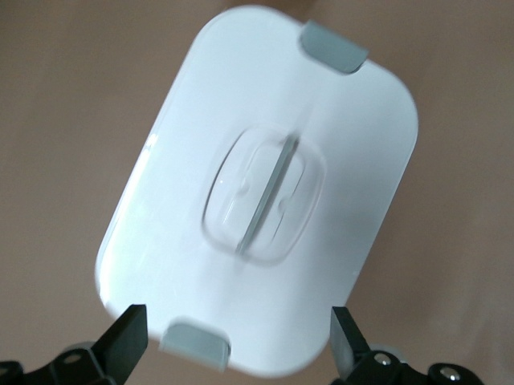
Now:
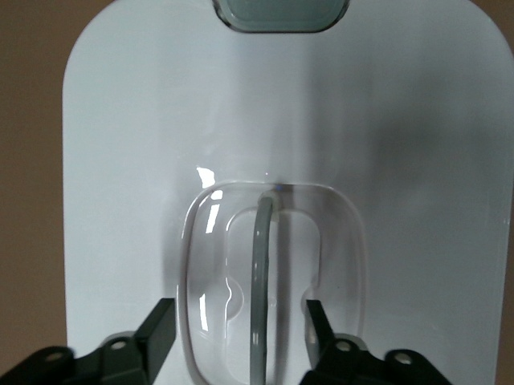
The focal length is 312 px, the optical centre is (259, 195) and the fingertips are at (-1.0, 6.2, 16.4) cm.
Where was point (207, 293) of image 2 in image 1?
[230, 178]
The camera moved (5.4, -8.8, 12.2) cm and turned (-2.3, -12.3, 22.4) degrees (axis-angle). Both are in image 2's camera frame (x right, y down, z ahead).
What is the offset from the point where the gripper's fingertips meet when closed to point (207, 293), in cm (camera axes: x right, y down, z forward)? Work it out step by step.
In image 1: (230, 178)
Lens distortion: small
Without the rotation = (230, 178) rotated by (2.3, 12.3, -22.4) degrees = (289, 165)
Shift in y = 165 − 293 = -128 px
Pixels from centre = 165 − 195 = -30 px
Depth = (focal length × move down − pixels from centre × move ahead) ÷ shift = (312 × (-8.8) − (-30) × 12.2) ÷ (-128) = (-2745.6 − (-366)) ÷ (-128) = -2379.6 ÷ (-128) = 18.6 cm
Right of the camera = (x − centre x) × depth ÷ focal length = (207 − 259) × 18.6 ÷ 312 = -3.1 cm
Down from the camera = (y − centre y) × depth ÷ focal length = (293 − 195) × 18.6 ÷ 312 = 5.8 cm
Offset = (right, down, depth) − fingertips = (-3.1, 5.8, 18.6) − (-1.0, 6.2, 16.4) = (-2.1, -0.4, 2.2) cm
Between the fingers? no
